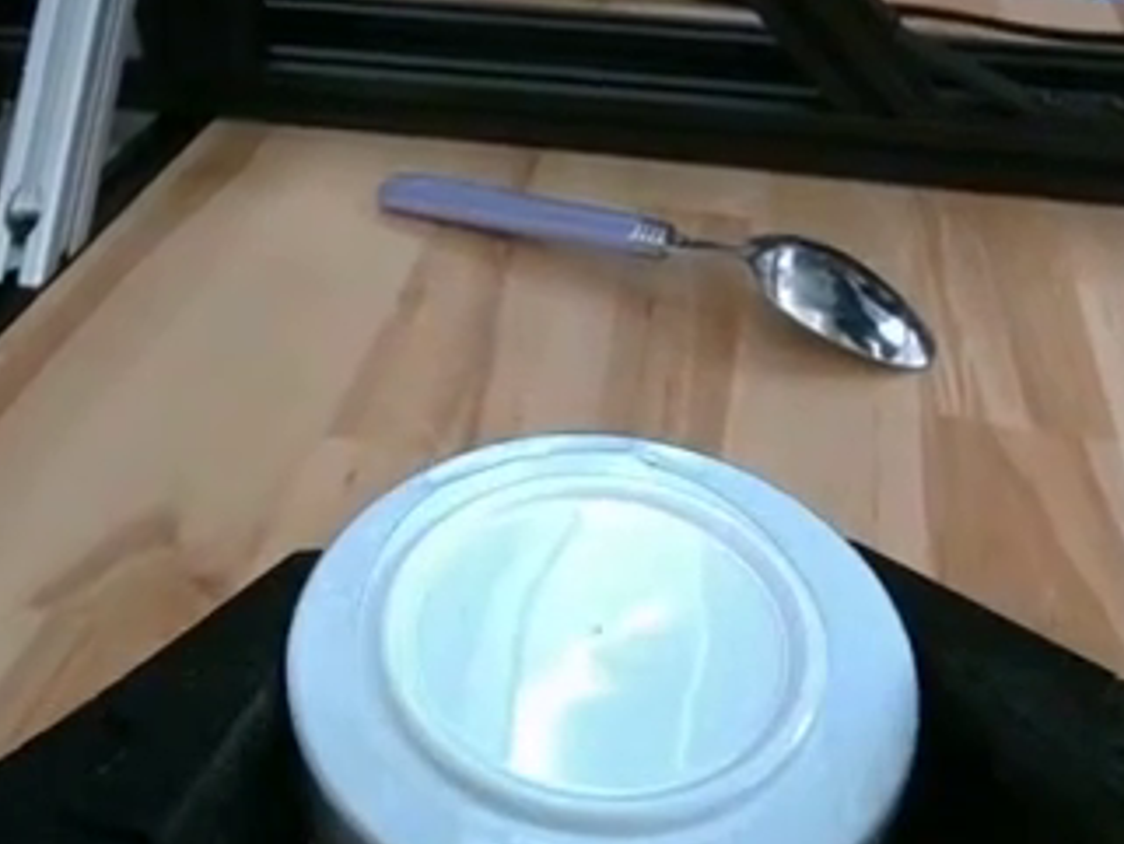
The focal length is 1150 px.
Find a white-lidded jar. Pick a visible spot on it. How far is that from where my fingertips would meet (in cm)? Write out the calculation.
Where the fingertips would meet: pixel (596, 613), depth: about 10.9 cm
White-lidded jar: pixel (604, 681), depth: about 7.5 cm
Ahead = object depth - fingertip depth = 7.5 - 10.9 = -3.4 cm
Right of the fingertips: about -0.3 cm
Down from the fingertips: about -0.1 cm
Straight-line distance = sqrt(ahead^2 + right^2 + down^2) = sqrt((-3.4)^2 + (-0.3)^2 + (-0.1)^2) = 3.4 cm
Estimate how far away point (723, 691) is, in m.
0.075
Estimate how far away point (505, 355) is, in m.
0.284
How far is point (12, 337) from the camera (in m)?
0.296
